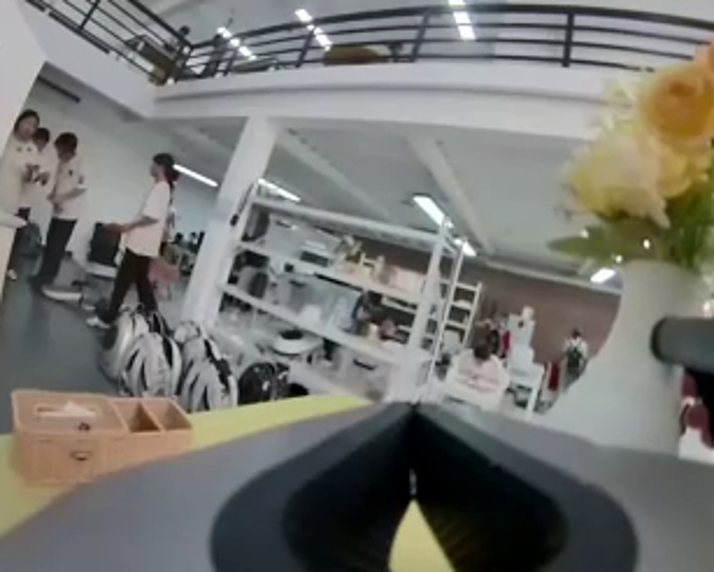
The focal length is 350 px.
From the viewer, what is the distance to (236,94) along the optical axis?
3.410 m

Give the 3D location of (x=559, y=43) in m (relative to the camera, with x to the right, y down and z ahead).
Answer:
(1.629, -1.983, 2.152)

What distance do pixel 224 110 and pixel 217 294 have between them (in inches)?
78.55

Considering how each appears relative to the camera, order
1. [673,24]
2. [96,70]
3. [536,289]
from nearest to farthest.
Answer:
[673,24] → [96,70] → [536,289]

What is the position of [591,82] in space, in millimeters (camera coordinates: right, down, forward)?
(1532, -1324, 1747)

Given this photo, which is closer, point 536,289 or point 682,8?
point 682,8

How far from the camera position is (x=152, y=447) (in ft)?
2.033

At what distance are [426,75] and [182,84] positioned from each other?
3373mm

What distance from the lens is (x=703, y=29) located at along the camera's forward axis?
5.070 ft

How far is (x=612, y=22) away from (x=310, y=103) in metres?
2.847

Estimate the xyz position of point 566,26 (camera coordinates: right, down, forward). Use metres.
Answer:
(1.730, -2.176, 2.136)

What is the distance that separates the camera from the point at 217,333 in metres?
3.419

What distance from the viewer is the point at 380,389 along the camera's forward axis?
2.520 metres

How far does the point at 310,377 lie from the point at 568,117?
2.721 m

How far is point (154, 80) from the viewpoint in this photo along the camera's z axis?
4380mm

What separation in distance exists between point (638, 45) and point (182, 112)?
4979mm

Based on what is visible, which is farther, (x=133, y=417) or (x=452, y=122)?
(x=452, y=122)

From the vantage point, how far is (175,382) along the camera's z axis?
7.587 feet

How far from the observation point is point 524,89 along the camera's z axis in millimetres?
1965

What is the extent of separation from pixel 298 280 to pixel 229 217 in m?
0.972

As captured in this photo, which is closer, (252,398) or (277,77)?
(252,398)

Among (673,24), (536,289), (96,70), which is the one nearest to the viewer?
(673,24)

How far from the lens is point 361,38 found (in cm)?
329.4
